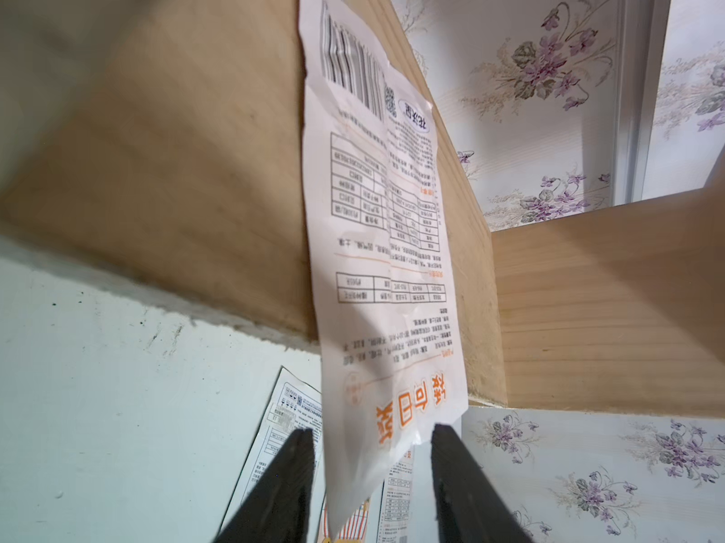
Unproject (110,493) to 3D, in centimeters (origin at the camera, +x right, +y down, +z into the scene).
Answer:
(-16.8, 13.9, 21.2)

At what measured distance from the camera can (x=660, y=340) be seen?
0.27m

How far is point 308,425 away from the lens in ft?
1.20

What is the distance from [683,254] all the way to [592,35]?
8.68 inches

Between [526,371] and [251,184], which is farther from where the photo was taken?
[526,371]

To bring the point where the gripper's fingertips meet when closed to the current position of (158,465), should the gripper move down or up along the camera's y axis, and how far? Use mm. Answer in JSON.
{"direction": "down", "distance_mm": 87}

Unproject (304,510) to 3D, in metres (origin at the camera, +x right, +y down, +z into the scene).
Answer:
(-0.014, 0.056, 0.077)

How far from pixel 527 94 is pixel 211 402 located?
1.487 feet

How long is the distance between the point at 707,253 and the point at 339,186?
0.37 m

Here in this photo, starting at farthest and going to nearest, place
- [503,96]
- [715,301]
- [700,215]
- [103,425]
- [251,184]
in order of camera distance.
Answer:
1. [503,96]
2. [700,215]
3. [715,301]
4. [103,425]
5. [251,184]

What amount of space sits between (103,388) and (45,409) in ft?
0.09

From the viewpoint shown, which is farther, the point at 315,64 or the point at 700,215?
the point at 700,215

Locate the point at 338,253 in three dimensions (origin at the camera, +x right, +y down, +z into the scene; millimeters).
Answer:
(-7, -5, 92)

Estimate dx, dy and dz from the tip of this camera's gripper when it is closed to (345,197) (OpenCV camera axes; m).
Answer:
(-0.009, -0.072, 0.003)

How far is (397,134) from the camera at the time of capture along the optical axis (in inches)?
5.48

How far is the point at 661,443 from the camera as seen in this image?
27.10 inches

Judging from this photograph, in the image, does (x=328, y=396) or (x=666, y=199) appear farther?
(x=666, y=199)

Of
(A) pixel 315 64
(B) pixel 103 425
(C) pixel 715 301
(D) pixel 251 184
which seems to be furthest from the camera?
(C) pixel 715 301

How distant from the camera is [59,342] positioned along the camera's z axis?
20.1cm

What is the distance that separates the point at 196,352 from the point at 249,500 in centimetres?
23.5

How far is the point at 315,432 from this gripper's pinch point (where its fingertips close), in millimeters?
312

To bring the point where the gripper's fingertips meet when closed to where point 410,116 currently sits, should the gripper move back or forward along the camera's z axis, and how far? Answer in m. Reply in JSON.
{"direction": "forward", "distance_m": 0.059}

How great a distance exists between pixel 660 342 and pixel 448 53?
33.9cm

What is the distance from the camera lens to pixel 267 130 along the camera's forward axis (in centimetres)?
7.5

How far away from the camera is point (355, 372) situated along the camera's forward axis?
9.1cm

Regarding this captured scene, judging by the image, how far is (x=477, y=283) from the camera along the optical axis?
0.27m

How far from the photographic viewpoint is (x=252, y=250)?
68mm
